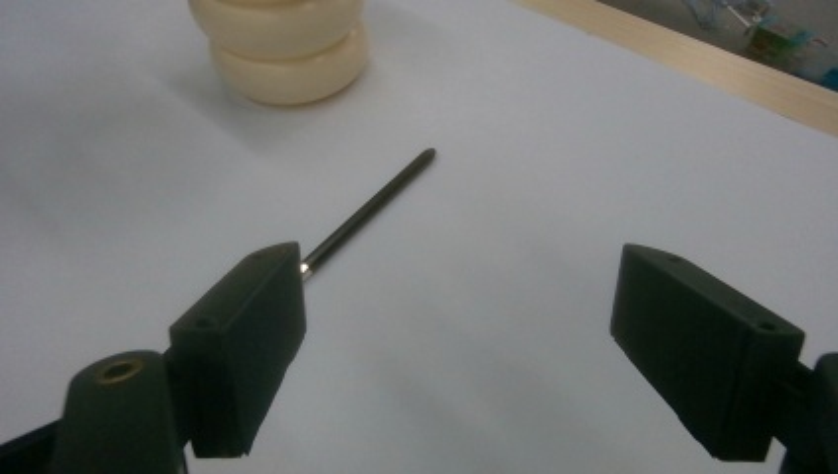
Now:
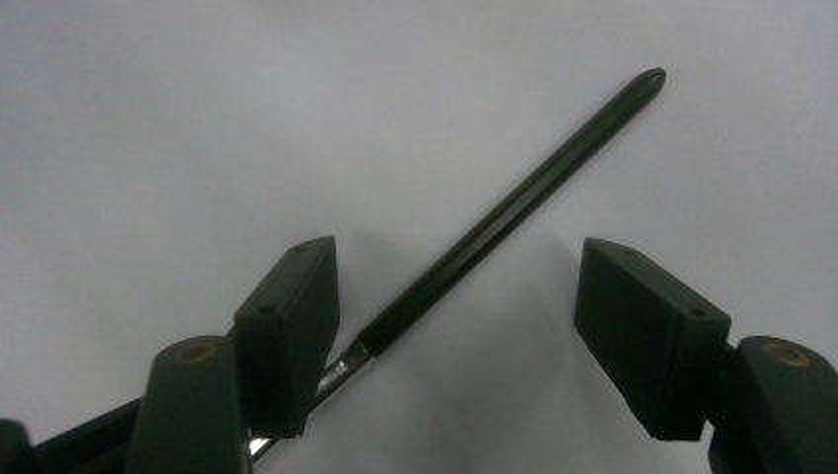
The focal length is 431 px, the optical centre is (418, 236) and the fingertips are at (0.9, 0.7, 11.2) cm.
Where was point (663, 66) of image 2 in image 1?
[435, 147]
